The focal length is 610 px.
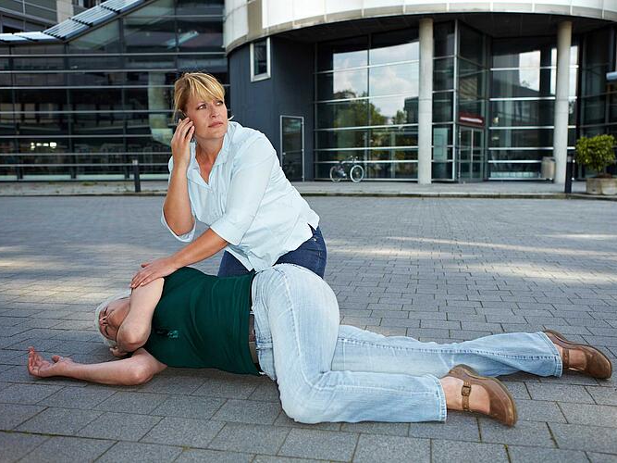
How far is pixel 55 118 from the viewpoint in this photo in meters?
29.9

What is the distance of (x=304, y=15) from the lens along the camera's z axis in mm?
23915

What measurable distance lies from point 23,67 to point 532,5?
23.4 m

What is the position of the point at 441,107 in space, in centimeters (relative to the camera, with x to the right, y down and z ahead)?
(546, -506, 2474)

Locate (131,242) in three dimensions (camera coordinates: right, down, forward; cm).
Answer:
(-264, 16, 914)

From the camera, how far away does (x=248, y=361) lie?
9.56 ft

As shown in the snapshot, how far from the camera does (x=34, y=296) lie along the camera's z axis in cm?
553

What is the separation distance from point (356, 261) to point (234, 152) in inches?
162

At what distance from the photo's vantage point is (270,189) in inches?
138

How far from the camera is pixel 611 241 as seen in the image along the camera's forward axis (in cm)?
872

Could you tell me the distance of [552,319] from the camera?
4.53 meters

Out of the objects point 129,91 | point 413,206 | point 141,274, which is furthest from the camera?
point 129,91

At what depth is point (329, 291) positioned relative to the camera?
9.59 feet

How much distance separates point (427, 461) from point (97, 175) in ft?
98.1

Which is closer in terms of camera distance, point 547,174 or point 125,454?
point 125,454

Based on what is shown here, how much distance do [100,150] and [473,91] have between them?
17.8m

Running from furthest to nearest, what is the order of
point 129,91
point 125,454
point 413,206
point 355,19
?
point 129,91
point 355,19
point 413,206
point 125,454

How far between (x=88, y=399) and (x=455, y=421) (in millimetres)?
1819

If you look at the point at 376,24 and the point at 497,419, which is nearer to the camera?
the point at 497,419

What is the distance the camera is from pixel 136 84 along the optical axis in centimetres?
2932

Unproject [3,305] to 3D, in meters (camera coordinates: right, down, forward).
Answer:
(-2.60, 0.63, 5.23)

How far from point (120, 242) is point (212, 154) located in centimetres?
609

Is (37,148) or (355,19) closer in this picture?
(355,19)
